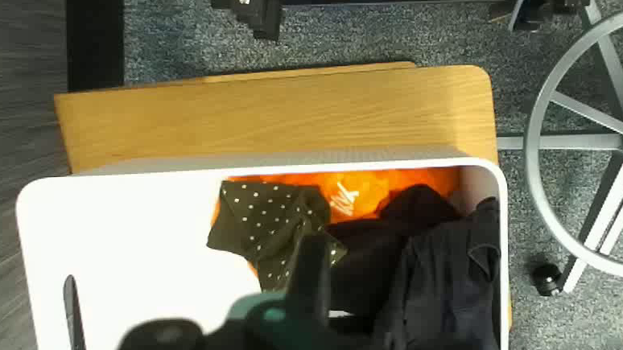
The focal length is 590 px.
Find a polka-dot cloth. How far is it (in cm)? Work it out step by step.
Location: (270, 212)
Edges: (258, 274), (279, 184)
Span in pixels = sqrt((279 - 258)^2 + (274 - 184)^2) = 92 px
Physical span: about 9.1 cm
Distance = focal length * physical span / span in pixels = 590 * 9.1 / 92 = 58.4 cm
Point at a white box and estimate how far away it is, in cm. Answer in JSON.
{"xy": [113, 220], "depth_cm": 60.2}
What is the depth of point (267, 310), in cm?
11.5
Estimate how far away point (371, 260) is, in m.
0.568
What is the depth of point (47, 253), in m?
0.494
